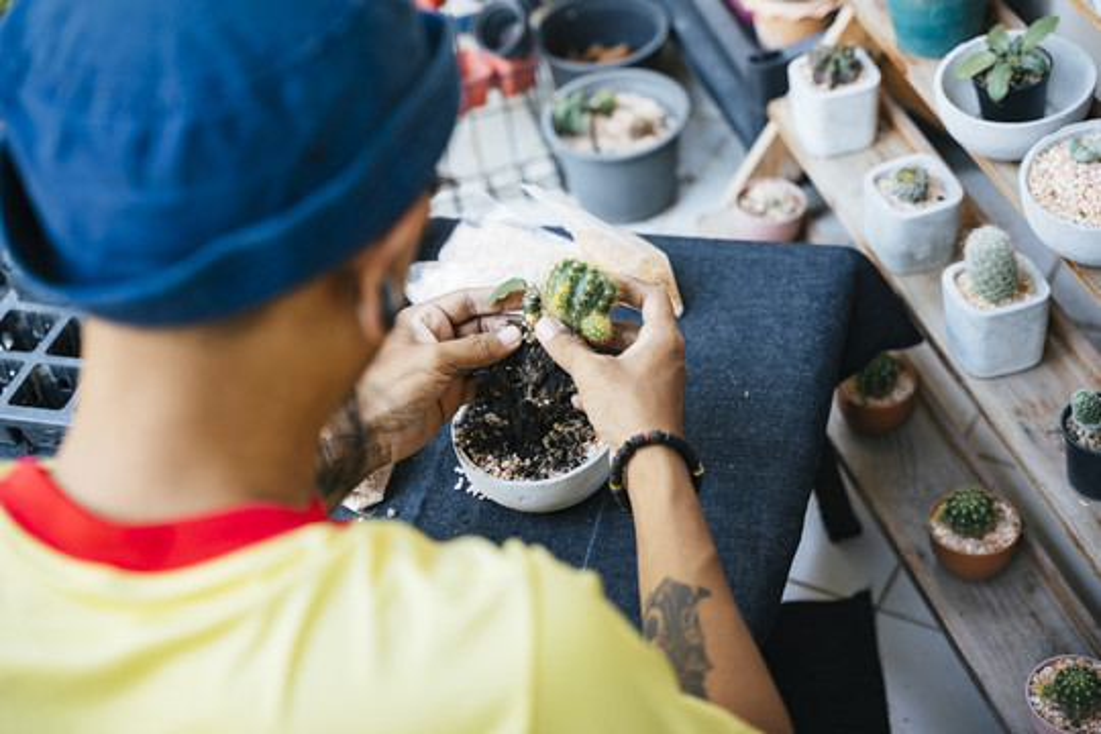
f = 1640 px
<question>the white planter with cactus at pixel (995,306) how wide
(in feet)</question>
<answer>0.3ft</answer>
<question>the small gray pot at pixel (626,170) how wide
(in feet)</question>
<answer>0.6ft</answer>
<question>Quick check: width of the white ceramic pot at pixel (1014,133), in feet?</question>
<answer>0.5ft</answer>
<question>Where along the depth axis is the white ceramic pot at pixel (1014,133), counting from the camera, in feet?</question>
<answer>5.0ft</answer>
